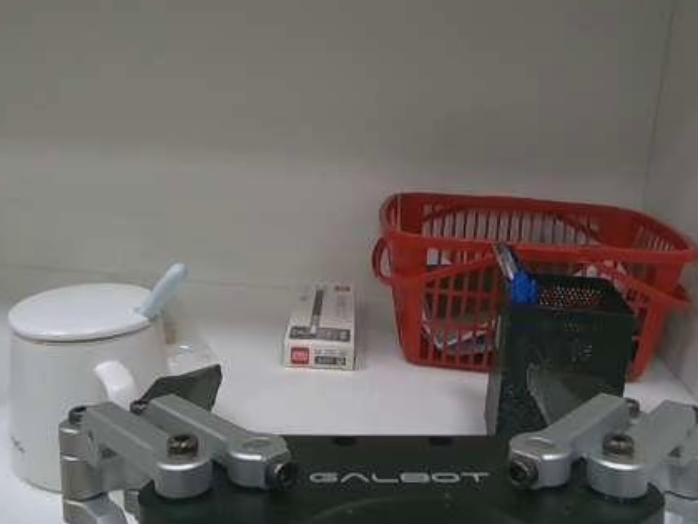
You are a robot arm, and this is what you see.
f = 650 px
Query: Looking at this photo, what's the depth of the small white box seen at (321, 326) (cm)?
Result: 55.7 cm or so.
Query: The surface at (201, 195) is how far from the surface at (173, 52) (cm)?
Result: Around 14.8 cm, point to point.
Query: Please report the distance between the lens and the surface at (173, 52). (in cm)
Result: I'd say 64.3 cm.
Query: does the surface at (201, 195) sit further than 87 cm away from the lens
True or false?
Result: false
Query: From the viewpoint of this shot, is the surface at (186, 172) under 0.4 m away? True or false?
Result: false
